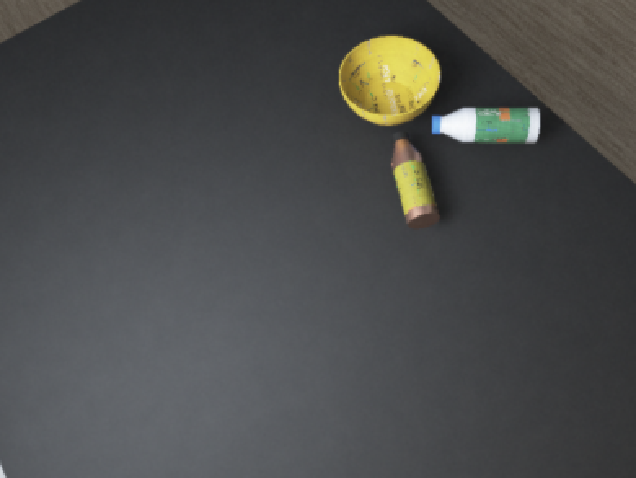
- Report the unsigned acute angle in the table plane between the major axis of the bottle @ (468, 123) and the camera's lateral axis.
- 5 deg
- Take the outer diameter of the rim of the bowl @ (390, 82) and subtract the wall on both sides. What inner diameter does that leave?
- 16.0 centimetres
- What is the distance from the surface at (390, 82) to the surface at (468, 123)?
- 18.2 centimetres
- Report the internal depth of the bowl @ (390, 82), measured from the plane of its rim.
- 6.9 centimetres
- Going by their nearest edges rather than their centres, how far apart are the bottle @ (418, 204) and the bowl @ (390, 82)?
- 1.4 centimetres
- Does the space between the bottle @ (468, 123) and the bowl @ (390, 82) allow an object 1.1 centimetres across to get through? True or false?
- true
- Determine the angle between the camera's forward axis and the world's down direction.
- 25 deg
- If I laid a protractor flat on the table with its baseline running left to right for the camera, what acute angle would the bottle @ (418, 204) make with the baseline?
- 80 deg
